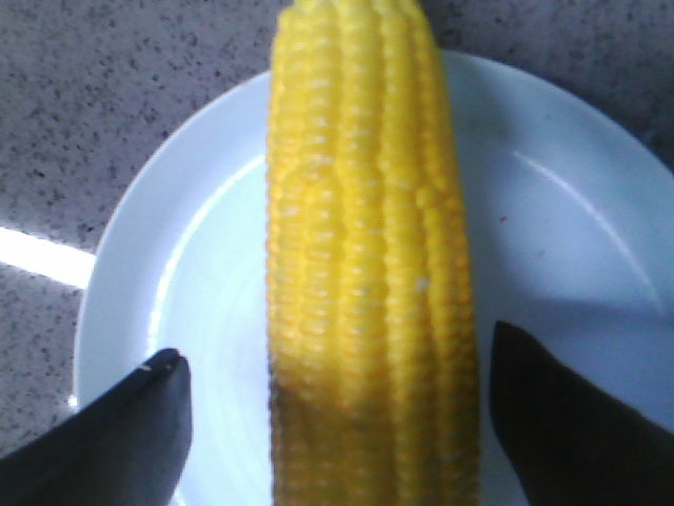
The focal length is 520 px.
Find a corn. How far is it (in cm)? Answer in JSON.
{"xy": [373, 363], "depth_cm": 9.8}
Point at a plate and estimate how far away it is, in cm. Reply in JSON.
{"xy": [570, 199], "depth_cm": 12.7}
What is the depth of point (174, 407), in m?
0.106
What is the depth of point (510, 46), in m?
0.140
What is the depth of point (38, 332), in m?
0.201
